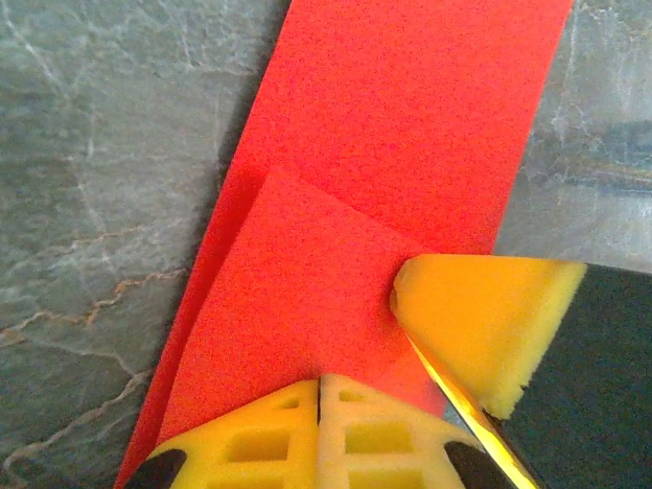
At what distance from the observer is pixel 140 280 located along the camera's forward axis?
2.57 inches

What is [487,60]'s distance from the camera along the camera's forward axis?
11.4cm

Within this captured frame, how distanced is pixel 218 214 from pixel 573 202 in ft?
0.52

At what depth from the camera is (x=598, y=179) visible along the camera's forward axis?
0.19 metres

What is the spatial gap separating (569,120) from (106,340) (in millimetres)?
171

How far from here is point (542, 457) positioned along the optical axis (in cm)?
7.1

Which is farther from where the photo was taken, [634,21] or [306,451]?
[634,21]

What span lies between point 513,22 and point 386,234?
7.7 centimetres

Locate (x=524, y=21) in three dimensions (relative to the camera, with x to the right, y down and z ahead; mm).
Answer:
(59, -66, 122)

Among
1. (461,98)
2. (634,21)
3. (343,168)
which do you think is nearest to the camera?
(343,168)

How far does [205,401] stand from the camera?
7.7 centimetres

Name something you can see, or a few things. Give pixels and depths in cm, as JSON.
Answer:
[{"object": "paper", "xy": [400, 140], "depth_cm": 9.7}]

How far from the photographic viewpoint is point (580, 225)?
0.596 ft

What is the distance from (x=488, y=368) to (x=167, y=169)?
0.223ft

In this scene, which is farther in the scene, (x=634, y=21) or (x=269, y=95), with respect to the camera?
(x=634, y=21)

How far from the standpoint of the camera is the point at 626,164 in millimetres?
209

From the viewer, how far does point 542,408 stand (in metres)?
0.07

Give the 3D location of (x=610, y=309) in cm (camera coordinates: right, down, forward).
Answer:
(5.3, 1.2, 7.7)
